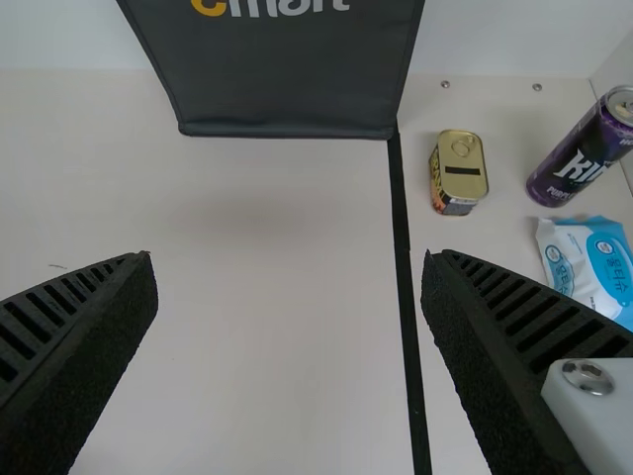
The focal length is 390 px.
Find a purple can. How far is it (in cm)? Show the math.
Location: (585, 149)
Edges: (570, 130), (608, 168)
Apparent size = sqrt((608 - 570)^2 + (168 - 130)^2) = 54 px
Actual size: about 5.6 cm
Depth = focal length * actual size / apparent size = 390 * 5.6 / 54 = 40.4 cm
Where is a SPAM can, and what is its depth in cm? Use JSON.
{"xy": [458, 170], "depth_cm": 46.6}
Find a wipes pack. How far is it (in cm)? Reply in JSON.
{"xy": [592, 266], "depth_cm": 40.9}
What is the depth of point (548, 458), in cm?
5.5
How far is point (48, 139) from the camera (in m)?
0.530
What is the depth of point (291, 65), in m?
0.431
